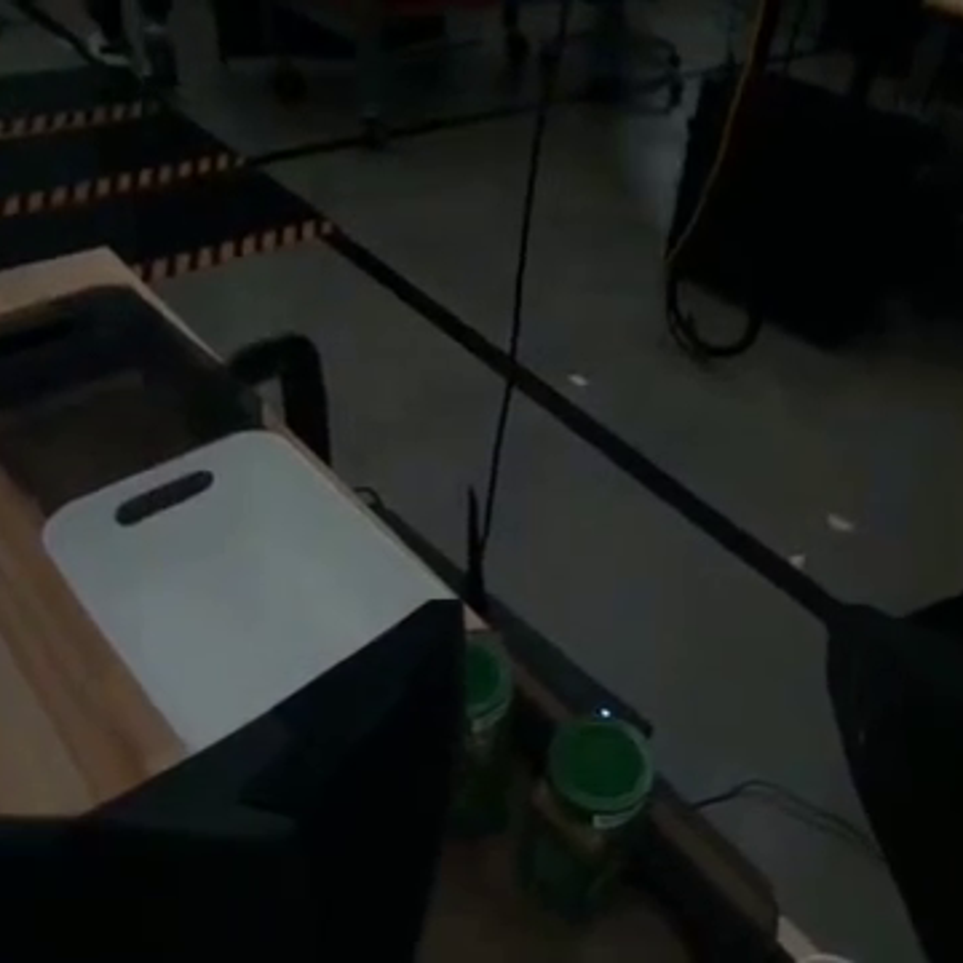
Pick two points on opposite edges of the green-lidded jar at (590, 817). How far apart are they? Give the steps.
Real size ≈ 4.6 cm
Edges: (531, 795), (633, 834)
Apparent size = √((633 − 531)² + (834 − 795)²) = 109 px
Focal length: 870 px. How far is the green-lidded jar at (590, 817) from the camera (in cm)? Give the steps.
Distance from the camera = focal length × real size ÷ apparent size = 870 × 4.6 ÷ 109 = 36.7 cm
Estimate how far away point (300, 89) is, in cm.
352.6
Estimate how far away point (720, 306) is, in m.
2.610
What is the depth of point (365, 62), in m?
3.284
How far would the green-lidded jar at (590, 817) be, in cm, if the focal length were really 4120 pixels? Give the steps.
Distance from the camera = focal length × real size ÷ apparent size = 4120 × 4.6 ÷ 109 = 173.9 cm
